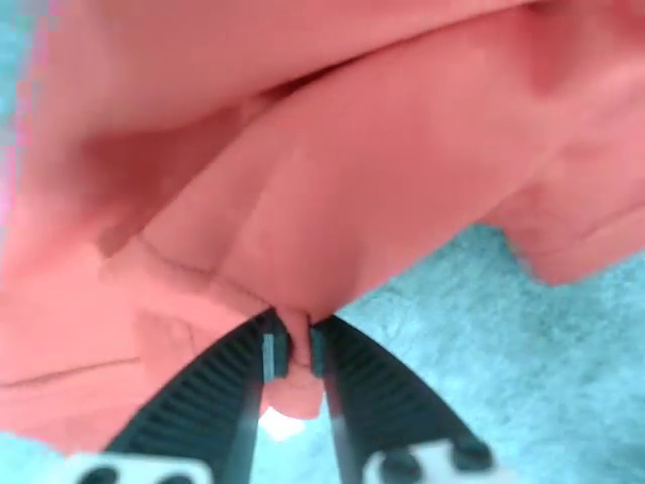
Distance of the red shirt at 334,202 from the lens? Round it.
I'd estimate 5 in.
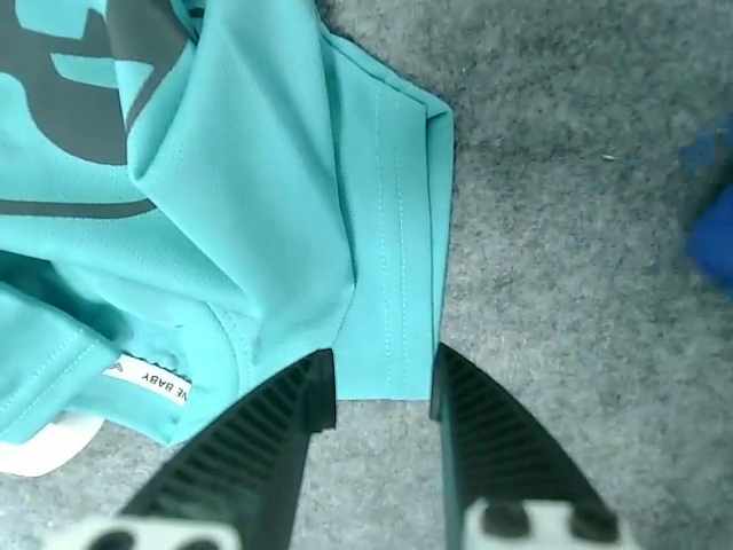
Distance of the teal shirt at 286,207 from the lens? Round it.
I'd estimate 6 in.
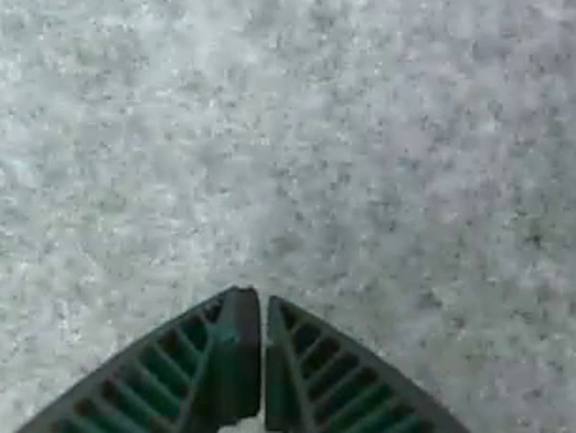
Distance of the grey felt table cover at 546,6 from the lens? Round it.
I'd estimate 5 in.
